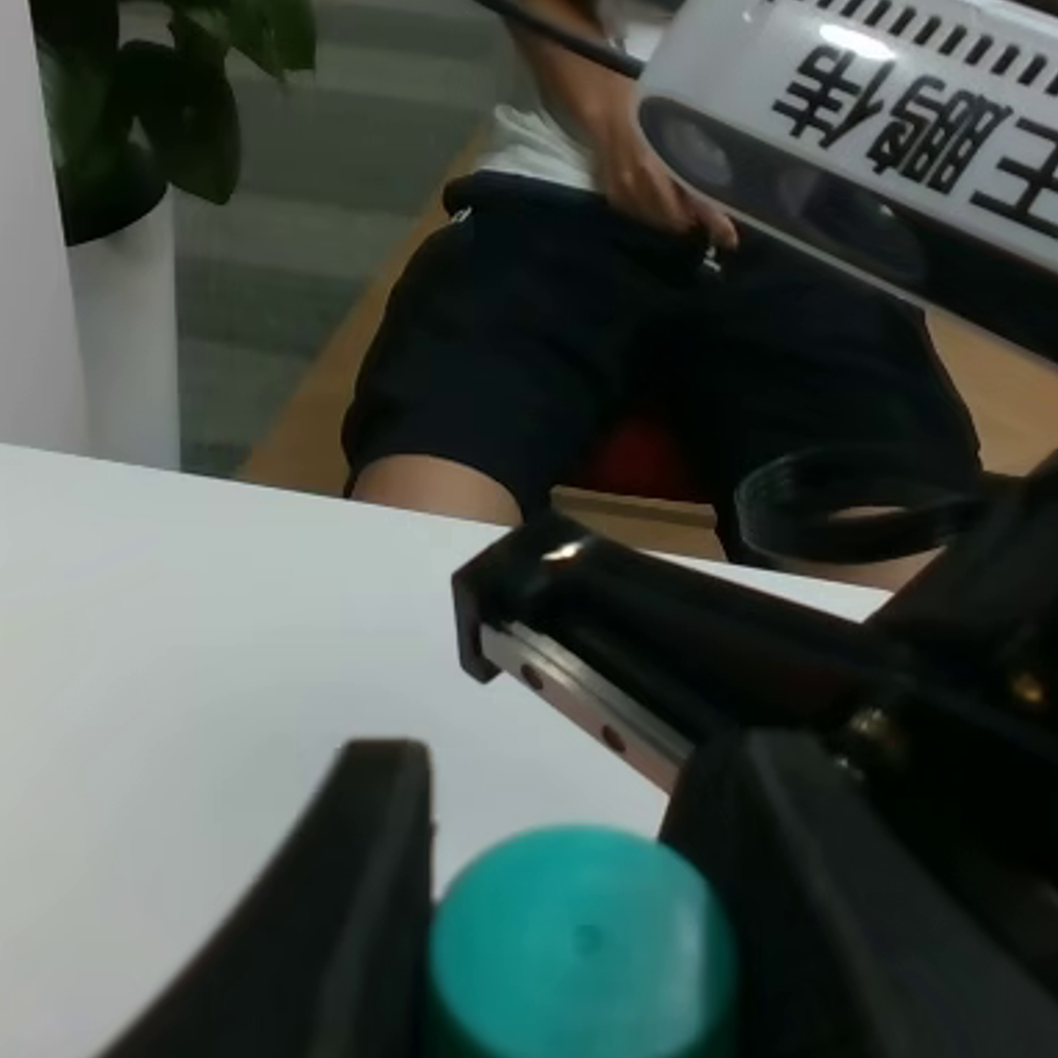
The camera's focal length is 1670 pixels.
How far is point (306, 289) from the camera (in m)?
2.210
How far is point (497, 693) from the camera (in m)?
0.620
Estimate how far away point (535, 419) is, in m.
1.084
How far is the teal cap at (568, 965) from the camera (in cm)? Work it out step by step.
Real size ≈ 2.0 cm
Edge pixels: (430, 965), (732, 965)
Size in pixels = 732 − 430 = 302 px
Distance = focal length × real size ÷ size in pixels = 1670 × 2.0 ÷ 302 = 11.1 cm
